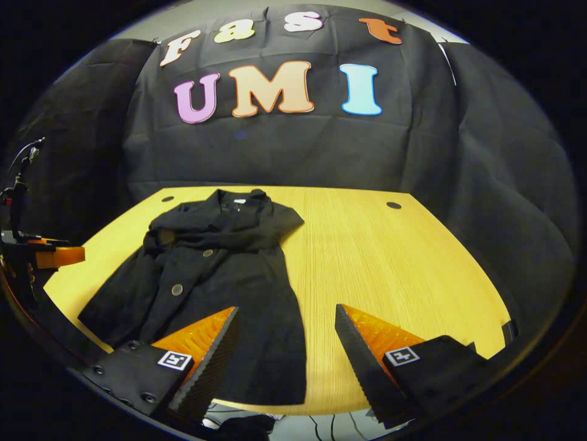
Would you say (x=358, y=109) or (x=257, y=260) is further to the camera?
(x=358, y=109)

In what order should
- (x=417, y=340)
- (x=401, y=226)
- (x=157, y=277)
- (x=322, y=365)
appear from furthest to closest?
(x=401, y=226), (x=157, y=277), (x=322, y=365), (x=417, y=340)

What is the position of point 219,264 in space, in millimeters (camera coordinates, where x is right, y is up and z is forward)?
(-137, -92, 350)

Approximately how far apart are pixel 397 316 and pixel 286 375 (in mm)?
185

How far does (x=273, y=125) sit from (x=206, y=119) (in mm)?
339

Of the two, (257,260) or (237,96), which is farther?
(237,96)

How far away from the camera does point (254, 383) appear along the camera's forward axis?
0.482ft

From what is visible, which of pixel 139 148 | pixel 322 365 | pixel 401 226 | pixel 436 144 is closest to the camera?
pixel 322 365

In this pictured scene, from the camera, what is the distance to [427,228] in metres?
0.486

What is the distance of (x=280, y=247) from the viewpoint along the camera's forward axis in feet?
1.331

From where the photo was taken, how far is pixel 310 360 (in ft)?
0.604

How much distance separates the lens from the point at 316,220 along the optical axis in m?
0.526

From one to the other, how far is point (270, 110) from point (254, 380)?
951 millimetres

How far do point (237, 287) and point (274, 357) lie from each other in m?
0.144

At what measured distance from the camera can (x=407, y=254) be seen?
14.97 inches

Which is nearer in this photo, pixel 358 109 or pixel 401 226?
pixel 401 226

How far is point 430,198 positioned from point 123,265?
3.603 ft

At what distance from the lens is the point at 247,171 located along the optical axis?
0.904 m

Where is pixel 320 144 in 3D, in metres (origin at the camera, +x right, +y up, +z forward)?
(0.113, 0.359, 0.782)

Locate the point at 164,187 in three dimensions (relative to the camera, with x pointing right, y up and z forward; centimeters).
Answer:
(-75.6, 24.7, 100.2)

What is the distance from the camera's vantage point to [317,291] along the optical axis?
297mm

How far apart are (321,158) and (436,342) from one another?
83.2 cm

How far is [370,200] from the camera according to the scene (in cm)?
66.3
